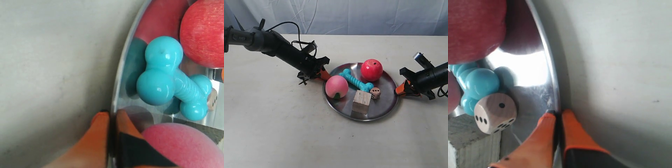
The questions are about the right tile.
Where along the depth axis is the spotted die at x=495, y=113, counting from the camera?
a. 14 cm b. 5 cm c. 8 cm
a.
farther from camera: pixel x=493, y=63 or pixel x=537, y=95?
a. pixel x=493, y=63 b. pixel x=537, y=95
a.
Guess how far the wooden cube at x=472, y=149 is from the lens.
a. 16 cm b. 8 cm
a.
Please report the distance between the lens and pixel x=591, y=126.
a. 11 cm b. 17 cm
a.
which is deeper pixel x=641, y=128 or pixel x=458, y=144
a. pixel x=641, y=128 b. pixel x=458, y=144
b.
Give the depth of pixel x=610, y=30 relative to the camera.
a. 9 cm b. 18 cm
a.
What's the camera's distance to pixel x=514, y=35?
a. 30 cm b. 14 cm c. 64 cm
b.
